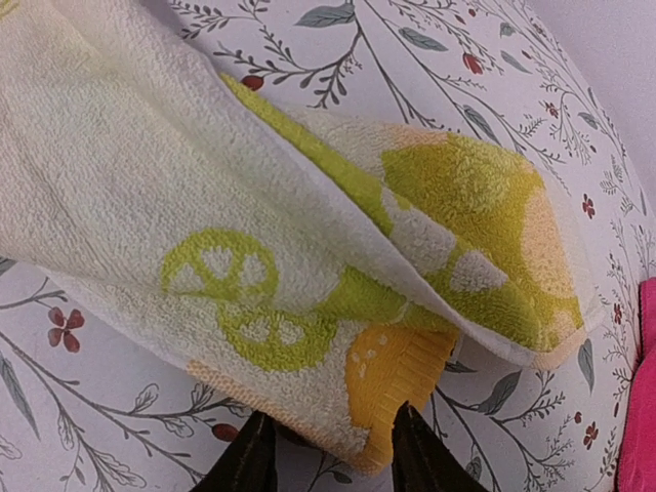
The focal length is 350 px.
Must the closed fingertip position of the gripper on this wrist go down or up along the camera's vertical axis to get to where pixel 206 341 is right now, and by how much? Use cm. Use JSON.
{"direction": "up", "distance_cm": 2.5}

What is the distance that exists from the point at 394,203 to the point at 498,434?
108 millimetres

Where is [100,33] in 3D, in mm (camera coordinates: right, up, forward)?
(-75, 69, 83)

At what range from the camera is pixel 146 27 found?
8.3cm

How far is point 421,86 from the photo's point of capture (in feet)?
0.498

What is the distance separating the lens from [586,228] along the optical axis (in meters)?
0.176

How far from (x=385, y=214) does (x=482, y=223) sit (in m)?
0.047

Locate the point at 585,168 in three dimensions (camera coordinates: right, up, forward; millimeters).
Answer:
(177, 52, 193)

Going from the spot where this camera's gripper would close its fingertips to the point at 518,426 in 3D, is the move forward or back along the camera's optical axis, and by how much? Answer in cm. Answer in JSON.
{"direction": "forward", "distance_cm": 3.2}

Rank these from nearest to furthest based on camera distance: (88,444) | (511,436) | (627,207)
(88,444) < (511,436) < (627,207)

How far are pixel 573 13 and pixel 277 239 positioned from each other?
35.9cm

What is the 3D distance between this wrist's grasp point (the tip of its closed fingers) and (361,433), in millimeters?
12

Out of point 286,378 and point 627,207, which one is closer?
point 286,378

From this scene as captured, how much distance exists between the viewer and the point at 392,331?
4.20 inches

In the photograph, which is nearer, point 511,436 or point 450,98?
point 511,436

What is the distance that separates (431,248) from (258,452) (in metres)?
0.075

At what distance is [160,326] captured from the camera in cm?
8.8

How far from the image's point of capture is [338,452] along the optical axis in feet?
0.315

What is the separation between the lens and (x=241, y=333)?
9.4cm

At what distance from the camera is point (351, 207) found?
3.73 inches

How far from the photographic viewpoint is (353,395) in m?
0.100

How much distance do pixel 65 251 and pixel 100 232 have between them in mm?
13

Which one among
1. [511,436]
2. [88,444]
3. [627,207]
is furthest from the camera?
[627,207]

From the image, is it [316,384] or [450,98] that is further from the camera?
[450,98]

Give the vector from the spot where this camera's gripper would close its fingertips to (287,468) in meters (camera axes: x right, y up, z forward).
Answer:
(-0.015, -0.018, 0.000)

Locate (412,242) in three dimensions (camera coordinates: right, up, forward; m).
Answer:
(0.025, 0.000, 0.104)

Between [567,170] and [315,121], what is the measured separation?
6.57 inches
